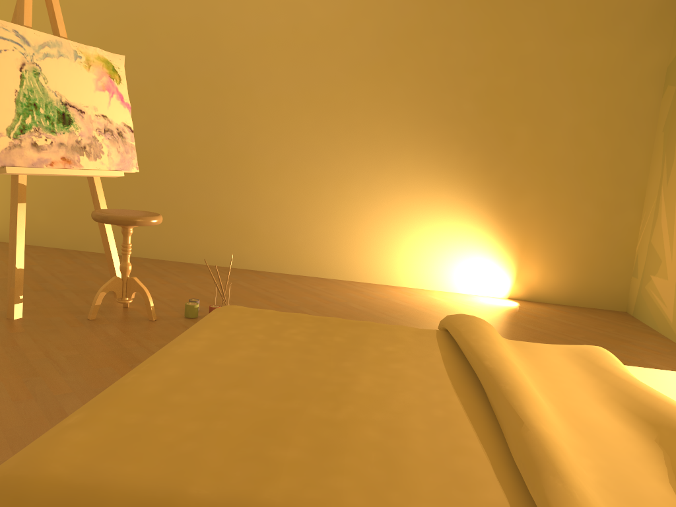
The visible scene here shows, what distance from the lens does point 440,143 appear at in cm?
444

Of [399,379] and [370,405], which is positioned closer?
[370,405]

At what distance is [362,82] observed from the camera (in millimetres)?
4444

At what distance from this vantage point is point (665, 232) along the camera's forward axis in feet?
12.9

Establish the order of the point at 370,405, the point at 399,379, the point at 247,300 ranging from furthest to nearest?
the point at 247,300, the point at 399,379, the point at 370,405

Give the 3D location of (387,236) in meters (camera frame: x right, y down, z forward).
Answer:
(0.38, -0.14, 4.58)

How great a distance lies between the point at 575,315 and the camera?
4.17 metres

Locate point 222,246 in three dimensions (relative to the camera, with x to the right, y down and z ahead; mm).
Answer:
(-932, -56, 4737)

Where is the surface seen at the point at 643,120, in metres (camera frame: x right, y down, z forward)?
(2.23, -0.97, 4.26)

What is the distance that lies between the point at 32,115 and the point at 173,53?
1842 mm

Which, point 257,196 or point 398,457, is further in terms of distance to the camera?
point 257,196

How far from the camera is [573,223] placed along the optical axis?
14.5ft

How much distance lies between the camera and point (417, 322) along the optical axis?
355cm

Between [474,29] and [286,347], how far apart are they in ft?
11.8

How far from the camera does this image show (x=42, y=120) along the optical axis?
3021 mm

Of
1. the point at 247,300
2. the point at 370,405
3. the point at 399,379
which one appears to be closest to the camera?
the point at 370,405

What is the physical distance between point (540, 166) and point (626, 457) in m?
3.64

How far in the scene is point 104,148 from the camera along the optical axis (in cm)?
341

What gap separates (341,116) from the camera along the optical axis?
14.7 ft

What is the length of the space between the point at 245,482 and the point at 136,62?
4439mm

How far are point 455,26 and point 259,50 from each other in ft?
4.87

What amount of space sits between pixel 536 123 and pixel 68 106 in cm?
316

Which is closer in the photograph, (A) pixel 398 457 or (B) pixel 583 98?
(A) pixel 398 457
